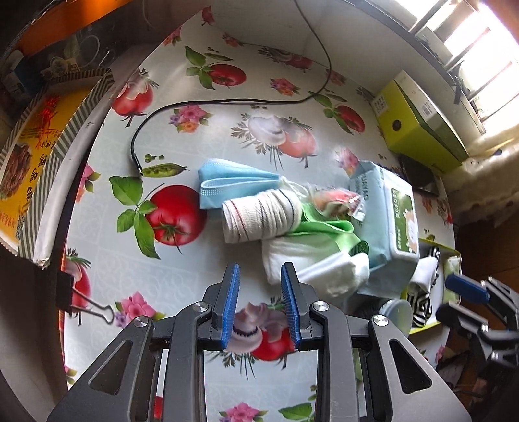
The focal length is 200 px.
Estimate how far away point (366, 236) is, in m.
0.21
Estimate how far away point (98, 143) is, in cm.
17.3
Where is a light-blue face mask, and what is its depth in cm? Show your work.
Position in the image: (224, 179)
Edge pixels: (200, 184), (280, 180)
Apparent span = √((280 - 200)² + (184 - 180)²) = 80 px
Actual span ≈ 8.3 cm
Depth = focal length × actual span / apparent span = 200 × 8.3 / 80 = 20.8 cm
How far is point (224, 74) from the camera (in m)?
0.27
